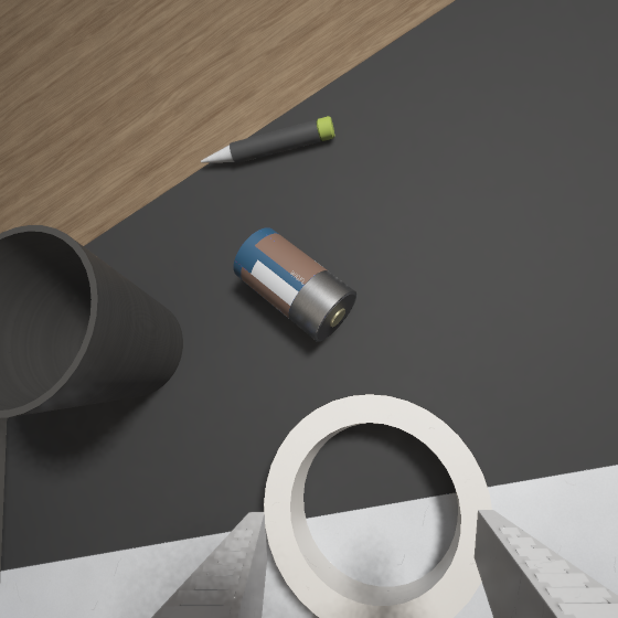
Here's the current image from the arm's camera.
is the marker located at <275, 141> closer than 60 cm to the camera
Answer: Yes.
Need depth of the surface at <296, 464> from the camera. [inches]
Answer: 8.6 in.
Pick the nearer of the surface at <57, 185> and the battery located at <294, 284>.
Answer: The battery located at <294, 284>.
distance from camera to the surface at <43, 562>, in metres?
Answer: 0.267 m.
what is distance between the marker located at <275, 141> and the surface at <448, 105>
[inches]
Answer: 4.1 in.
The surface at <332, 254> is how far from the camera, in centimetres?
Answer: 26.6 cm.
